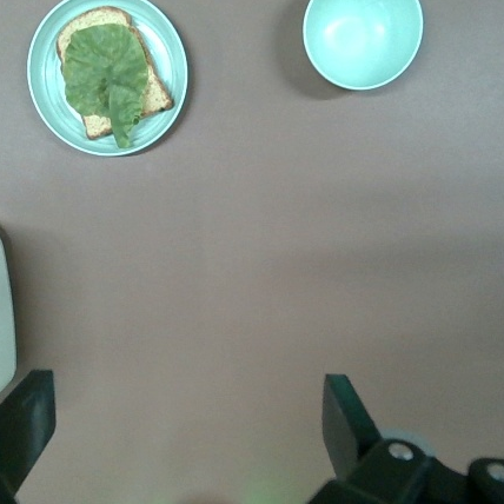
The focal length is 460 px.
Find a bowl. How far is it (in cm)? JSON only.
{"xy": [364, 15], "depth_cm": 55.0}
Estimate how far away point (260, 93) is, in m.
0.580
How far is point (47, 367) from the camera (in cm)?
65.8
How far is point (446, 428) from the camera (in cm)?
65.7
